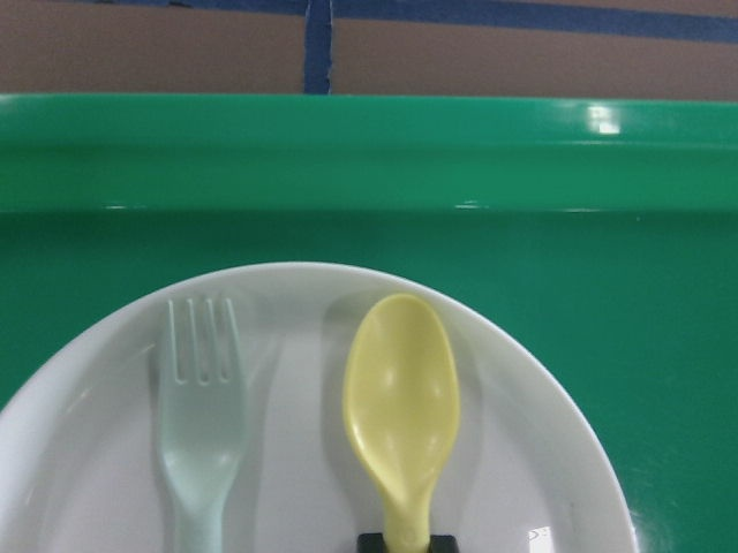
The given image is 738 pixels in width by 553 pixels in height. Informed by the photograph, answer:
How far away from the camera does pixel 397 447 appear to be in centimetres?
14.8

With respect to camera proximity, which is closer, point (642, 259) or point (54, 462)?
point (54, 462)

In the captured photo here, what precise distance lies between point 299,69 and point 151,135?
2.45 inches

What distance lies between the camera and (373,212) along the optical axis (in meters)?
0.171

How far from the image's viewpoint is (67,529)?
14.6 centimetres

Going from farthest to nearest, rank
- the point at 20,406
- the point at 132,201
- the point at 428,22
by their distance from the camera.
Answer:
1. the point at 428,22
2. the point at 132,201
3. the point at 20,406

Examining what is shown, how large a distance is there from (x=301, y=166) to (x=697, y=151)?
113 millimetres

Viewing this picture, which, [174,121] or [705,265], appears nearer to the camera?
[174,121]

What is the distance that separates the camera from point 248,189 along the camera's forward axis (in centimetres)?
16.0

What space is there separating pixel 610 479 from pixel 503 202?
8.7 cm

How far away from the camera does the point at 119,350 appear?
5.76 inches

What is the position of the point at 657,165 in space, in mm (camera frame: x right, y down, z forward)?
(86, -34, 161)

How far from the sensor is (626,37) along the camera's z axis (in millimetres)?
190

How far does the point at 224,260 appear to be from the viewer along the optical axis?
166mm

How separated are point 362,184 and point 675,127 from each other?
0.295 ft

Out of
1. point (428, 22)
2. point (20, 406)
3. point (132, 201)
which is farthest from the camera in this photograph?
point (428, 22)

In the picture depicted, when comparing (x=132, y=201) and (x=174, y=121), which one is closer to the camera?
(x=174, y=121)

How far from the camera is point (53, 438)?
0.144 meters

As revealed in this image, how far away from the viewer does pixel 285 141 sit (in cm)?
14.1

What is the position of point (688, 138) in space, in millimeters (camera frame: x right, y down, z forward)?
(90, -40, 151)

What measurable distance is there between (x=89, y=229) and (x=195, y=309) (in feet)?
0.155

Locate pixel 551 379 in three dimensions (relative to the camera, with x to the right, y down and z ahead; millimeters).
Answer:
(50, 28, 148)
